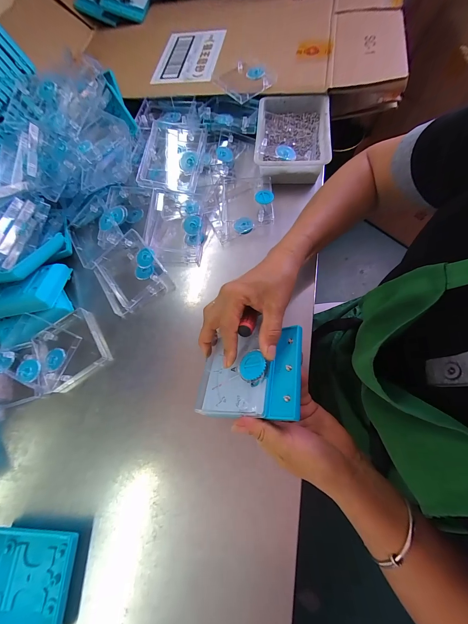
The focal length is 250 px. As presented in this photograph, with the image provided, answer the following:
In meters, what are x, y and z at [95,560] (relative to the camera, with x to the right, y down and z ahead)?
(-0.155, 0.279, 0.285)

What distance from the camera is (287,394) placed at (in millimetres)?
238

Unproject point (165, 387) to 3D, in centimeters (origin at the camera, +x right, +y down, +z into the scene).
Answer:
(-9.4, 10.5, 34.7)

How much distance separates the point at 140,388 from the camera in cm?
34.9

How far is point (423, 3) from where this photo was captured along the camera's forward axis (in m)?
0.82

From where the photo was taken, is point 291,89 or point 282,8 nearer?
point 291,89

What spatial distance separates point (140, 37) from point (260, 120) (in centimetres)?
46.0

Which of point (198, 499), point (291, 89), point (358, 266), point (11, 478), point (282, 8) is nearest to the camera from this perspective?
point (198, 499)

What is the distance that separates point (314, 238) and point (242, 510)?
1.084 ft

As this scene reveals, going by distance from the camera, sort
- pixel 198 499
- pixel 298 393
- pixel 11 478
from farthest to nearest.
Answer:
pixel 11 478, pixel 198 499, pixel 298 393

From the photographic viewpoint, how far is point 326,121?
40.7 cm

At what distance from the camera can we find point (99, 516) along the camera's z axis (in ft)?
0.99

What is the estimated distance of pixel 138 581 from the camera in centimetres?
27.3

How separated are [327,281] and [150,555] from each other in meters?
1.14

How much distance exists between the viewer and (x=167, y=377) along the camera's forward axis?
1.152ft

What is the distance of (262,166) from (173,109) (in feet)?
0.79

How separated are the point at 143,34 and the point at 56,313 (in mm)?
707

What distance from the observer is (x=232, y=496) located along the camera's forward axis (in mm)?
295

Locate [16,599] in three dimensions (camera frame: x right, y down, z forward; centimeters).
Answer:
(-23.5, 31.3, 27.8)

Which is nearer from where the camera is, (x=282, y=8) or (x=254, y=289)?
(x=254, y=289)

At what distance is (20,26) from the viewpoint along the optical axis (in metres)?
0.59

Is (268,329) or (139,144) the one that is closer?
(268,329)

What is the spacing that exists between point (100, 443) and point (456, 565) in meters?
0.39
